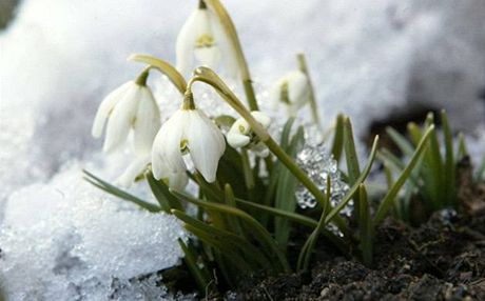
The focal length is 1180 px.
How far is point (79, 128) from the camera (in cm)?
50.3
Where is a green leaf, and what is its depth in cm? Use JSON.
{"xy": [287, 192], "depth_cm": 37.9}
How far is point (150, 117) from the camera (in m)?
0.364
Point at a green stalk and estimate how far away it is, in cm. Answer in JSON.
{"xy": [311, 88], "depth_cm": 43.3}
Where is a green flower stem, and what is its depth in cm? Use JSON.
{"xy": [263, 137], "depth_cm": 34.9}
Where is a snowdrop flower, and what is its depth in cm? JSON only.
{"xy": [188, 142], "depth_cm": 33.2}
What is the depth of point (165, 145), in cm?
33.2
